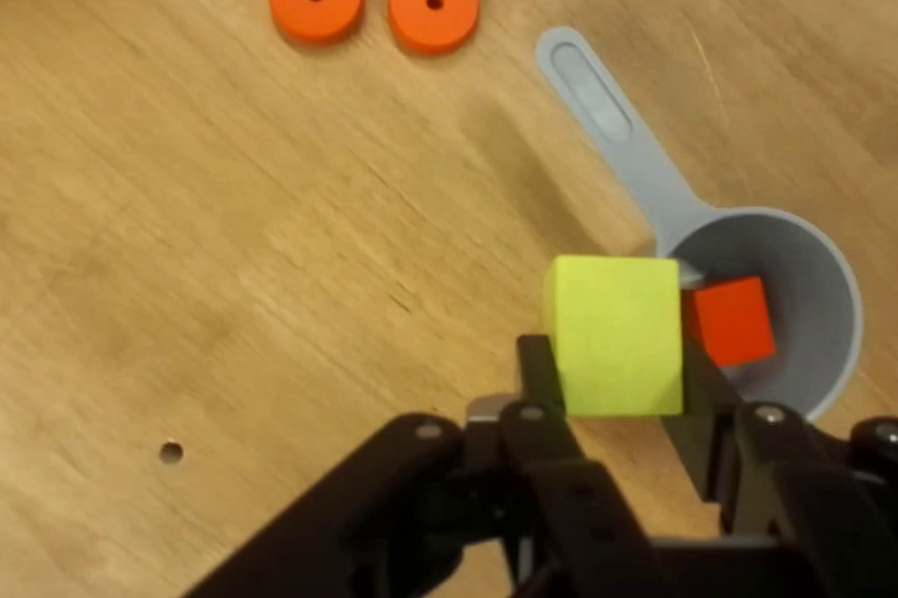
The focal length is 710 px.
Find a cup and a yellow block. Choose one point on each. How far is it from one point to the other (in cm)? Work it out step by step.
Cup: at (742, 241), depth ≈ 27.9 cm
Yellow block: at (611, 294), depth ≈ 14.8 cm
Gap across the image ≈ 8.0 cm
Depth gap = 27.9 - 14.8 = 13.1 cm
Total distance = √(gap across the image² + depth gap²) = √(8.0² + 13.1²) = 15.3 cm
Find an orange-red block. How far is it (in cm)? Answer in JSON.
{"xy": [726, 320], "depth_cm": 27.0}
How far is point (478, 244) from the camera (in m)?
0.30
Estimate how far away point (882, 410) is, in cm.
32.8
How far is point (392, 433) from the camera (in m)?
0.12
